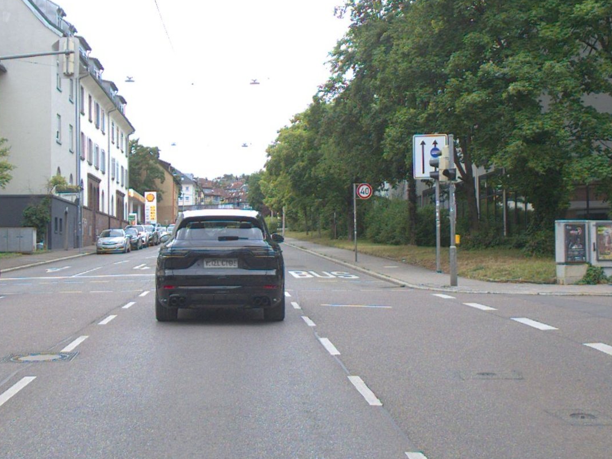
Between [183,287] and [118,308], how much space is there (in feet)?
12.3

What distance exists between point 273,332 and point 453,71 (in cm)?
1751

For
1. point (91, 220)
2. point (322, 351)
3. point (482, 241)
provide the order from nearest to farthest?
point (322, 351) → point (482, 241) → point (91, 220)

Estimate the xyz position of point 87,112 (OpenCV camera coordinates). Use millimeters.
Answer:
(-15846, -8076, 66350)

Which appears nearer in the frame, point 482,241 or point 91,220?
point 482,241

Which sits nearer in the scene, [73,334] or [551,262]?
[73,334]

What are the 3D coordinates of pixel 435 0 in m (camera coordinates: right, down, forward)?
(4.07, -6.91, 29.41)

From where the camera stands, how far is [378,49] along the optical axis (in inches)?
1274

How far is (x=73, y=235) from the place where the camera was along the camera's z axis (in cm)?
5961

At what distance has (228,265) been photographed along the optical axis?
43.3 feet

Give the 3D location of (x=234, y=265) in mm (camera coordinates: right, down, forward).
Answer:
(-1019, 485, 13207)

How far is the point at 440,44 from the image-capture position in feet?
100

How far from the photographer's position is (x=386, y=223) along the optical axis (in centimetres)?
5413

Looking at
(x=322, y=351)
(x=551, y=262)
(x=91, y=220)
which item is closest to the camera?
(x=322, y=351)

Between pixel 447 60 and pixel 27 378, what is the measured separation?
75.9ft

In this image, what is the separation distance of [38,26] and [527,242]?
3188 cm

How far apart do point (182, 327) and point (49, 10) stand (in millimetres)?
46132

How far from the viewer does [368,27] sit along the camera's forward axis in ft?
130

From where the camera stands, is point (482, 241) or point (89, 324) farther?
point (482, 241)

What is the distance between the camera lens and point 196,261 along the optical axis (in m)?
13.1

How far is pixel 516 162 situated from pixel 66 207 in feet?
121

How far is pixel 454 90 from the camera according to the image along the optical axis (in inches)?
1106

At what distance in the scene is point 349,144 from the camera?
41222mm
